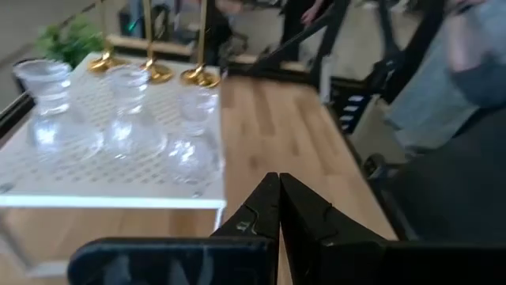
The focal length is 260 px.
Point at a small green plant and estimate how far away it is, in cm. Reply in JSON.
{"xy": [66, 43], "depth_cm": 52.4}
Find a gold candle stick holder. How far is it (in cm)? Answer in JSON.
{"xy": [160, 72], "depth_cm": 43.5}
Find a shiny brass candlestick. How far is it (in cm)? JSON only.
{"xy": [195, 76], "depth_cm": 45.1}
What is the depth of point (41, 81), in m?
0.230
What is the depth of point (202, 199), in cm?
26.3
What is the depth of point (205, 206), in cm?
26.5
